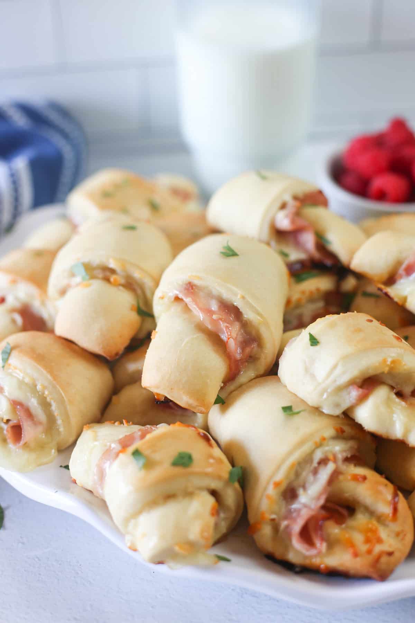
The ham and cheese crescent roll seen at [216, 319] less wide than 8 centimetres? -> yes
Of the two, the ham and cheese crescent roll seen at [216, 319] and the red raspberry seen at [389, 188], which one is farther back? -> I think the red raspberry.
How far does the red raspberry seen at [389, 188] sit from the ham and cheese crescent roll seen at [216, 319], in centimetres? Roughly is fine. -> About 22 centimetres apart.
